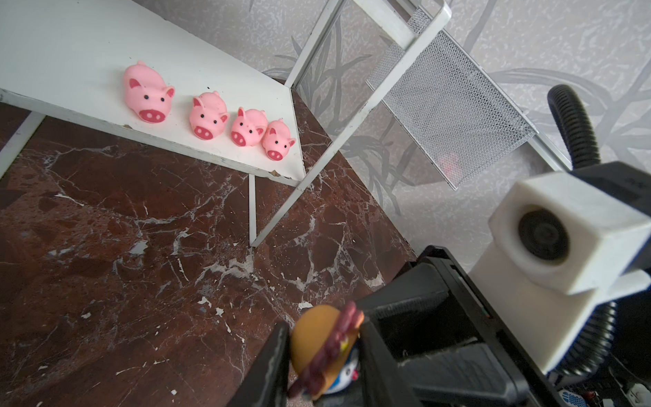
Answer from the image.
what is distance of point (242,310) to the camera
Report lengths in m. 0.323 meters
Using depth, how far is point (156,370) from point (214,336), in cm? 6.1 centimeters
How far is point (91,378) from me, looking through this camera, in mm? 215 millimeters
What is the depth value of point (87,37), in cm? 20.9 centimeters
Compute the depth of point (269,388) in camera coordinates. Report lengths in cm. 6.4 centimeters
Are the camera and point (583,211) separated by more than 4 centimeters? yes
